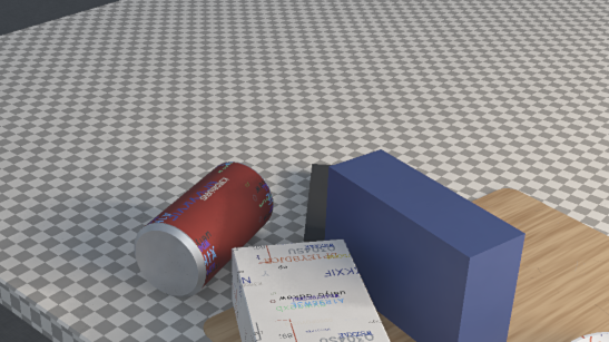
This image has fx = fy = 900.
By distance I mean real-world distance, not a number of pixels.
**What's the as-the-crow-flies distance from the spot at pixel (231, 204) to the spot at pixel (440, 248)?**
18 centimeters.

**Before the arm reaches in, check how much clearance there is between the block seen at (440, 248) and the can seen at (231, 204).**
6 centimeters.

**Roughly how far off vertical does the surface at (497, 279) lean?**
0 degrees.

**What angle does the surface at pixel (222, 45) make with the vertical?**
90 degrees.

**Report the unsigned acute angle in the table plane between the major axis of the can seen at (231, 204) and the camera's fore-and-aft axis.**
24 degrees.

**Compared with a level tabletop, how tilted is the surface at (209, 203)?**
18 degrees.

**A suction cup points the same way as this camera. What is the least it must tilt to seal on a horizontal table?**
61 degrees.

